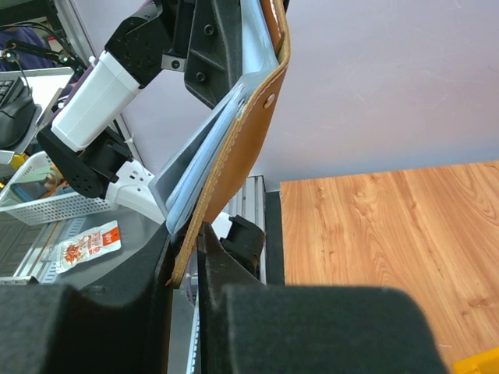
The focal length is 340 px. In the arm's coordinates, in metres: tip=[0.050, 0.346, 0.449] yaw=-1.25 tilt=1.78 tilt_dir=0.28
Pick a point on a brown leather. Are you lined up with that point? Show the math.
Brown leather: pixel (245, 138)
Going straight down, the gripper lands: below the picture
Offset right in the picture ≈ 0.031 m
Offset up in the picture ≈ 0.000 m
Picture right, in the arm's axes = (cos(yaw), sin(yaw)) = (cos(-1.25), sin(-1.25)) = (0.315, -0.949)
Picture up, in the arm's axes = (-sin(yaw), cos(yaw)) = (0.949, 0.315)
Move = offset right × picture right + offset up × picture up = 0.031 × (0.315, -0.949) + 0.000 × (0.949, 0.315) = (0.010, -0.029) m
Goal = tip + move = (0.050, 0.346) + (0.010, -0.029) = (0.060, 0.317) m
Distance to move = √(0.010² + (-0.029)²) = 0.031 m
Lined up (within 0.02 m)? 0.031 ≥ 0.02, so no
